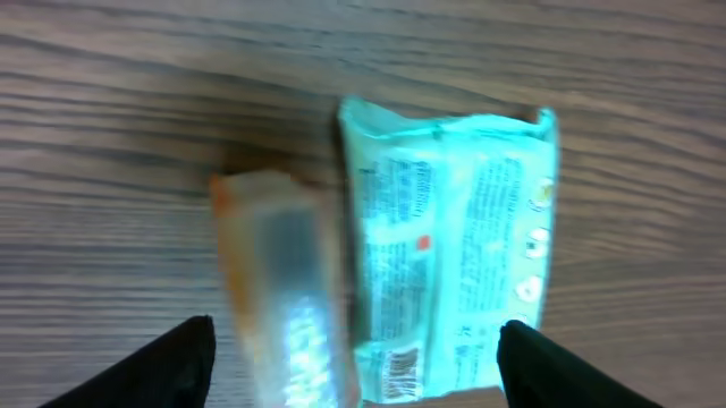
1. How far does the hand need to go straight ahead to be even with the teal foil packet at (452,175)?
~43 mm.
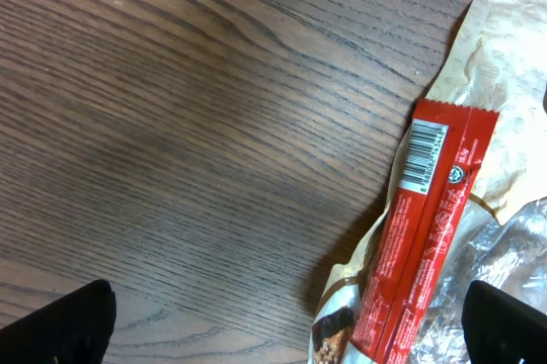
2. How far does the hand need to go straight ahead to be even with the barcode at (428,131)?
~74 mm.
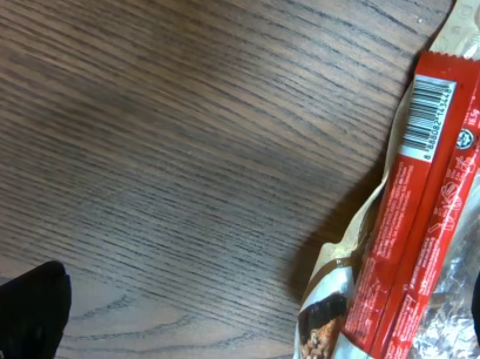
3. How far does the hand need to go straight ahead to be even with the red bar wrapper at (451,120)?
~64 mm.
